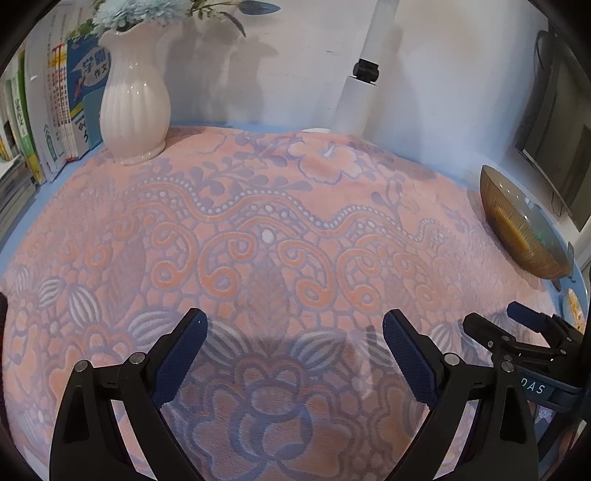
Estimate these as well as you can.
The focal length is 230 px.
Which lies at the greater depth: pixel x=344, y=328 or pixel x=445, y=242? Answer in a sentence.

Of pixel x=344, y=328 and pixel x=445, y=242, the one farther from the camera is pixel x=445, y=242.

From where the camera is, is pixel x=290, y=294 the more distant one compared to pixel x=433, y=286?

No

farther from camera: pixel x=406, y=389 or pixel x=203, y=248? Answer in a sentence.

Of the pair pixel x=406, y=389 and pixel x=203, y=248, the one farther out is pixel x=203, y=248.

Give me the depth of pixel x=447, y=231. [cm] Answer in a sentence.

The distance between the lens and pixel x=447, y=231 is 23.2 cm.

